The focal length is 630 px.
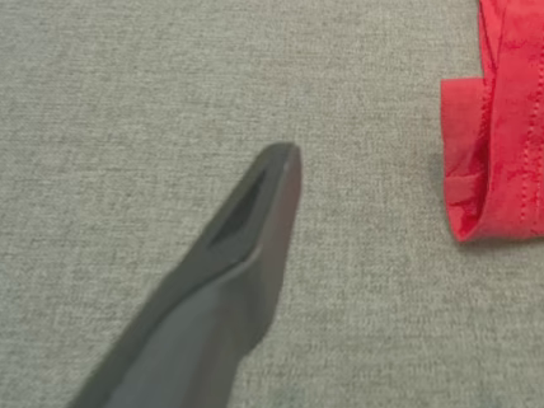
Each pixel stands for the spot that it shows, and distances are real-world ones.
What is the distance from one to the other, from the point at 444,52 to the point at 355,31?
0.115 ft

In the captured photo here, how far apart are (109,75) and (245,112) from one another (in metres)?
0.050

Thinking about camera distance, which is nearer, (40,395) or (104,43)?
(40,395)

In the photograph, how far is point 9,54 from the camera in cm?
23.3

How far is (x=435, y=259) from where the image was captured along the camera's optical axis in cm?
16.4

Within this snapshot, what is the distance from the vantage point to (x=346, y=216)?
0.176 m

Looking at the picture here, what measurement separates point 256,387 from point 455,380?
46mm

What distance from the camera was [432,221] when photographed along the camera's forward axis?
17.2cm

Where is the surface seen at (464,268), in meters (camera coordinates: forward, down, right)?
(0.162, 0.018, 0.051)

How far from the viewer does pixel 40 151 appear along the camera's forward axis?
0.659ft

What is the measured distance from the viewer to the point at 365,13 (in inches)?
9.25

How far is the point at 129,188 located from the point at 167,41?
0.224ft

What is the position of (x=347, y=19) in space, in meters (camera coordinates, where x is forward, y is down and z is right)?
(0.233, -0.070, 0.029)

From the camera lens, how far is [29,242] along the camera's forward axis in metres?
0.181

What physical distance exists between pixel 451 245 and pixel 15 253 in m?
0.114

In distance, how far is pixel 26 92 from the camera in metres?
0.219

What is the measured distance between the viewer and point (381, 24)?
0.230m

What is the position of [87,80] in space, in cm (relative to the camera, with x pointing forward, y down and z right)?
(22.0, -4.1, -6.0)

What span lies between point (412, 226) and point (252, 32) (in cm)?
10.3
